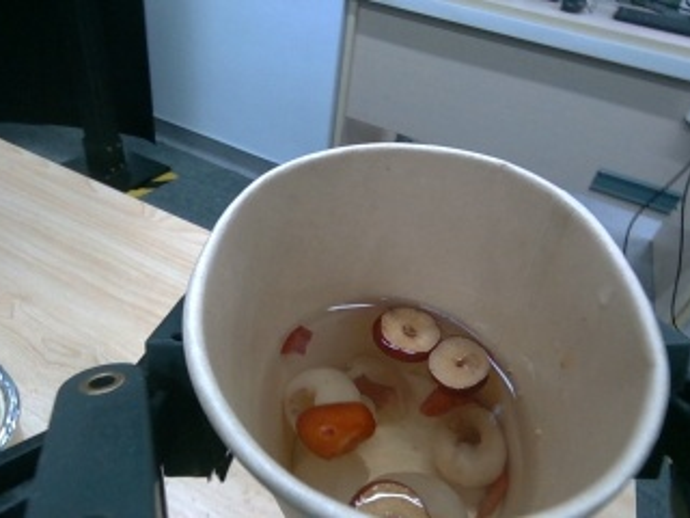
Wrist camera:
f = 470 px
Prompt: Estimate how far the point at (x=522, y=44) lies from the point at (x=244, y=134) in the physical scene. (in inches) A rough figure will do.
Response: 39 inches.

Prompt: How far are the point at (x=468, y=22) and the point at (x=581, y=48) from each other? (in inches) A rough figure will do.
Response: 11 inches.

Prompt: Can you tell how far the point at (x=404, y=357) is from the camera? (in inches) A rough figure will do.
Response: 5 inches.

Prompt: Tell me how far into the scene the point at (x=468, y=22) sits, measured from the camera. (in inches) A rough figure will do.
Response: 46 inches.

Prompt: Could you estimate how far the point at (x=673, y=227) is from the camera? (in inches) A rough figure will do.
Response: 50 inches.

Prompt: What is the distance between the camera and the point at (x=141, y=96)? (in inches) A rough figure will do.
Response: 60 inches.

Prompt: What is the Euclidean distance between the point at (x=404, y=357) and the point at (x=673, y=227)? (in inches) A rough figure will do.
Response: 58 inches.

